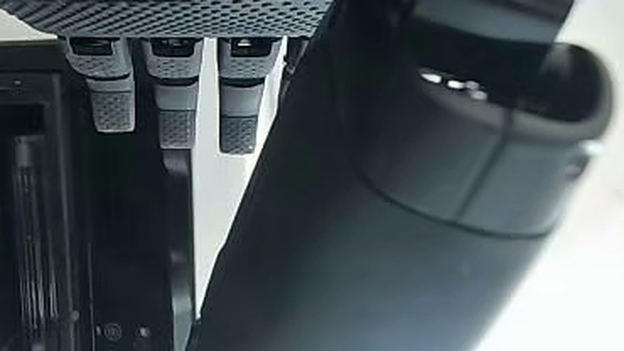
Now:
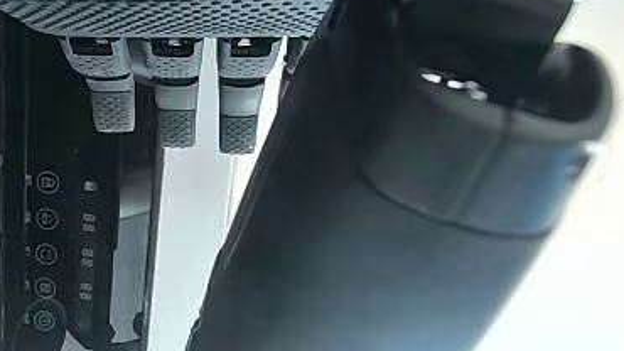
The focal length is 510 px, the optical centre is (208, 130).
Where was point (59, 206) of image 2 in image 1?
[123, 350]
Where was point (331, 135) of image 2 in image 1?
on the gripper
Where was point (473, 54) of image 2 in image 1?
on the gripper
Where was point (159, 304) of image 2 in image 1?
out of view
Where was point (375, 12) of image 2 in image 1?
on the gripper
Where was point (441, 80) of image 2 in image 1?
on the gripper
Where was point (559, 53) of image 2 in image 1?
on the gripper
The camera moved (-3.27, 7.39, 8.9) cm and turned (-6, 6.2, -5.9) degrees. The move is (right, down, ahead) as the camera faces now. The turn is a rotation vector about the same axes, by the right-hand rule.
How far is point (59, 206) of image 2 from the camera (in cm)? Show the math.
Match in image 1: (123, 350)
Lens distortion: small
Corrected for the turn = (123, 350) rotated by (6, -6.2, 5.9) degrees = (50, 282)
Disparity in y = 282 - 206 = 76 px
Pixels from centre = 282 - 130 = 152 px
Depth = (focal length * move down - pixels from centre * move ahead) / disparity = (510 * 7.39 - 152 * 8.9) / 76 = (3768.9 - 1352.8) / 76 = 2416.1 / 76 = 31.8 cm
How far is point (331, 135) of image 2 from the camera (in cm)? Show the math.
Match in image 1: it moves with the camera, so can't triangulate
Depth by eye ~ 5.6 cm
